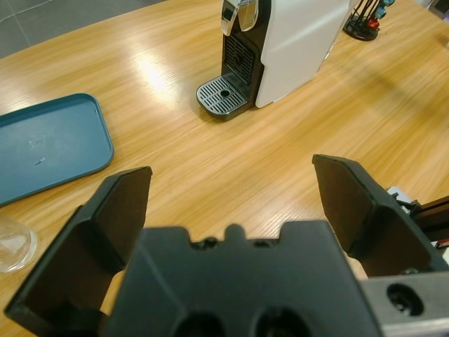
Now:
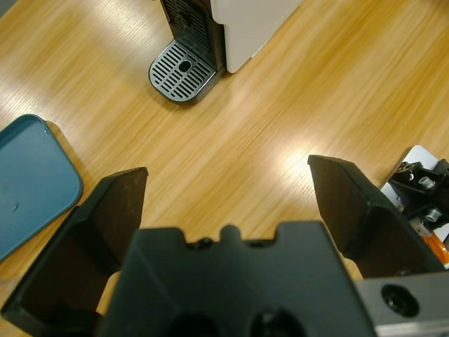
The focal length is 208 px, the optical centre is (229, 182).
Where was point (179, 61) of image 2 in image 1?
[221, 89]
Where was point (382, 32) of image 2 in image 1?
[368, 108]
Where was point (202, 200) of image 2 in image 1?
[215, 192]
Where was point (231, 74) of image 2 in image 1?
[256, 108]
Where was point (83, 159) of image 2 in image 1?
[120, 138]
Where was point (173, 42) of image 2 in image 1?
[220, 77]
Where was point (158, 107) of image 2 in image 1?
[195, 117]
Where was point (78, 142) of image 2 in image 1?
[120, 125]
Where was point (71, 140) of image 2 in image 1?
[115, 122]
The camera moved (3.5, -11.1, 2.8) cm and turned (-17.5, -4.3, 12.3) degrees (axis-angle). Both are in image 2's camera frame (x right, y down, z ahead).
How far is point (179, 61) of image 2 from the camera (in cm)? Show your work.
Same point in image 1: (221, 89)
Lens distortion: small
Without the rotation = (221, 89) rotated by (17.5, 4.3, -12.3) degrees = (205, 2)
Shift in y = 2 - 61 = -59 px
Pixels from centre = 2 - 182 = -180 px
Depth = (focal length × move down - pixels from centre × move ahead) / shift = (208 × (-11.1) - (-180) × 2.8) / (-59) = (-2308.8 - (-504)) / (-59) = -1804.8 / (-59) = 30.6 cm
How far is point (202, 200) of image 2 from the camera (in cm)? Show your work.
Same point in image 1: (215, 192)
Lens distortion: small
Without the rotation = (215, 192) rotated by (17.5, 4.3, -12.3) degrees = (226, 129)
Shift in y = 129 - 200 = -71 px
Pixels from centre = 129 - 182 = -53 px
Depth = (focal length × move down - pixels from centre × move ahead) / shift = (208 × (-11.1) - (-53) × 2.8) / (-71) = (-2308.8 - (-148.4)) / (-71) = -2160.4 / (-71) = 30.4 cm
